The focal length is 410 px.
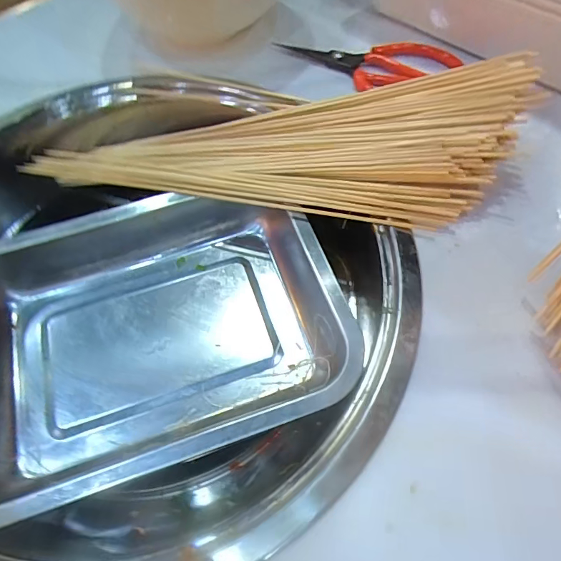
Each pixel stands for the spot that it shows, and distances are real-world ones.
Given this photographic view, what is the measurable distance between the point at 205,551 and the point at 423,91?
0.321m

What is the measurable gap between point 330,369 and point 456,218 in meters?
0.139

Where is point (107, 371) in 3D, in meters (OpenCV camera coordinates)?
(-0.126, 0.066, 0.303)

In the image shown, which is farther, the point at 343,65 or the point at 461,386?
the point at 343,65

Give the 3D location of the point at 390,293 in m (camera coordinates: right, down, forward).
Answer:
(0.073, 0.009, 0.277)

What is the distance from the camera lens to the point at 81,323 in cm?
31.6

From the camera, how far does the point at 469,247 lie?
291 mm

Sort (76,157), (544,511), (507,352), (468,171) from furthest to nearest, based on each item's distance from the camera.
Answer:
(76,157) → (468,171) → (507,352) → (544,511)

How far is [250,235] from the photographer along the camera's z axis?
34.6 centimetres

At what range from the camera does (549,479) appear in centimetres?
21.4

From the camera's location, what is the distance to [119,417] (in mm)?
286

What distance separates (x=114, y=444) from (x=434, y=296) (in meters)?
0.234

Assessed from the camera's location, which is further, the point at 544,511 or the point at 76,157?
the point at 76,157

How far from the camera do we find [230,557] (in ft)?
0.661

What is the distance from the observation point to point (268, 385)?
0.958 feet

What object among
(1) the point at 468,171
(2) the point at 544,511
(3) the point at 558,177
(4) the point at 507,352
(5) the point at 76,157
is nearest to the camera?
(2) the point at 544,511

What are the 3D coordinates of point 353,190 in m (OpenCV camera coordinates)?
(0.053, -0.066, 0.304)

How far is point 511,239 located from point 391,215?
8.5 cm

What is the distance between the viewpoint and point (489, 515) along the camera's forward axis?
21.0 centimetres

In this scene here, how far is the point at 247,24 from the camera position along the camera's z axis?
0.359 meters

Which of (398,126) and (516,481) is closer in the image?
(516,481)

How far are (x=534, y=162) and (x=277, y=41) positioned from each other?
0.250 meters

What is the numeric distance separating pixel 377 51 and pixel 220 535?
401 millimetres
